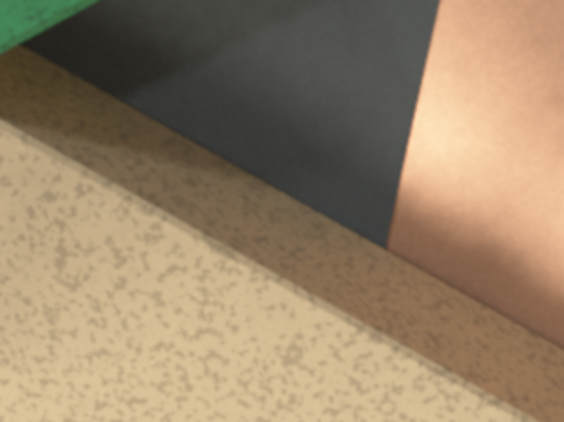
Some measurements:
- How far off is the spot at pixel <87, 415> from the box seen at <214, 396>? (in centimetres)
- ~2.0 cm
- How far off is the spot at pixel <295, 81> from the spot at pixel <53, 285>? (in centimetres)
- ~4.6 cm
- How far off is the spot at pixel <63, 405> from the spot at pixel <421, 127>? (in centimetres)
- ~6.6 cm
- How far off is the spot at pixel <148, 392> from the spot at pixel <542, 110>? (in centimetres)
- ~6.8 cm
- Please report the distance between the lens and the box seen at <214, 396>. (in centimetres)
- The box seen at <214, 396> sits about 15.0 cm away.
